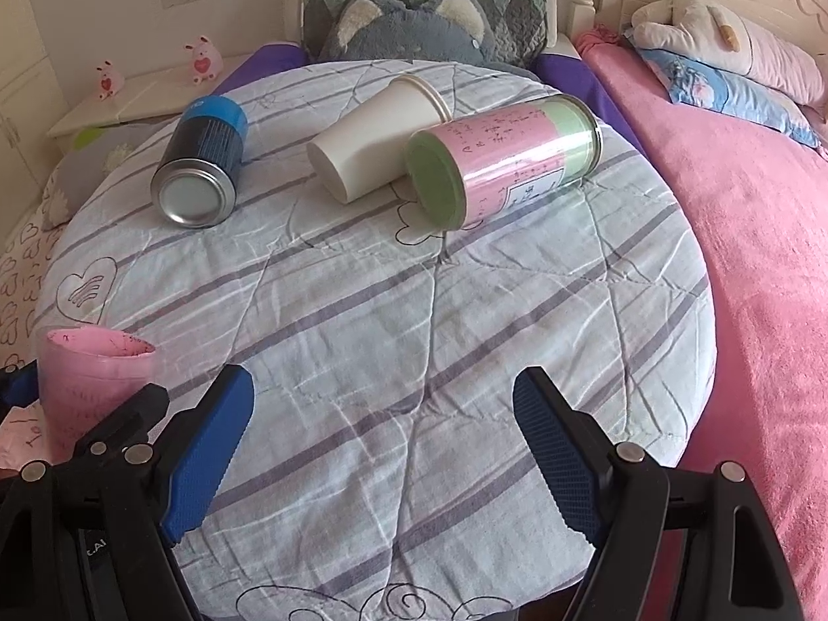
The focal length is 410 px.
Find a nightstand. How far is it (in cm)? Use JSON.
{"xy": [139, 106], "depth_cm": 111.7}
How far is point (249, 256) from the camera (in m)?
0.263
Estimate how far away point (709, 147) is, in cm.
59.1
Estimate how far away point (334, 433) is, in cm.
18.0
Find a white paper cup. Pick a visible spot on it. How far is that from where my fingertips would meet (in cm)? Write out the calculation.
Where the fingertips would meet: at (385, 378), depth ~ 12.9 cm
White paper cup: at (376, 149), depth ~ 26.5 cm
Ahead = object depth - fingertip depth = 26.5 - 12.9 = 13.6 cm
Right of the fingertips ~ -0.5 cm
Down from the fingertips ~ -11.6 cm
Distance = sqrt(ahead**2 + right**2 + down**2) = sqrt(13.6**2 + (-0.5)**2 + (-11.6)**2) = 17.9 cm
